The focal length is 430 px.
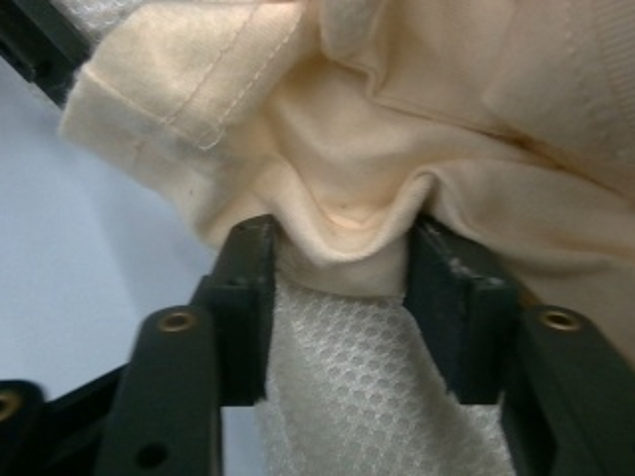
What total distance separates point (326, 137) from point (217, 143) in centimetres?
2.2

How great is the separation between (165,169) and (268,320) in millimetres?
40

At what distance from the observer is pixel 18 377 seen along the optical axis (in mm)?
116

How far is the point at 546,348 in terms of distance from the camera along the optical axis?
0.06 metres

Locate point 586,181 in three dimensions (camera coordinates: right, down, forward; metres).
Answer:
(0.050, -0.011, 0.080)

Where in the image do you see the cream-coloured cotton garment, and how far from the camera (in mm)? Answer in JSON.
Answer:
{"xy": [495, 127], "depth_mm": 82}

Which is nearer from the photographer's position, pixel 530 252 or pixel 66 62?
pixel 530 252

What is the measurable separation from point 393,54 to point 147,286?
0.295ft

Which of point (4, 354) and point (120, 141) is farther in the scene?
point (4, 354)

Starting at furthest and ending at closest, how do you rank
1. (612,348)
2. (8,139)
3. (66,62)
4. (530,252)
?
1. (8,139)
2. (66,62)
3. (530,252)
4. (612,348)

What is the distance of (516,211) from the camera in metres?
0.08

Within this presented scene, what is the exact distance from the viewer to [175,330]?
66mm

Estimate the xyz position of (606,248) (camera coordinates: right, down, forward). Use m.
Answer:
(0.055, 0.002, 0.082)

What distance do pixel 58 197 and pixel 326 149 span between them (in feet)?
0.33

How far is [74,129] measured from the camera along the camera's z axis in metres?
0.09

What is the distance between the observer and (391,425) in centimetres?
8.4

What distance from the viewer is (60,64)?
114 millimetres

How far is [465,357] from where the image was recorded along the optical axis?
0.07 metres
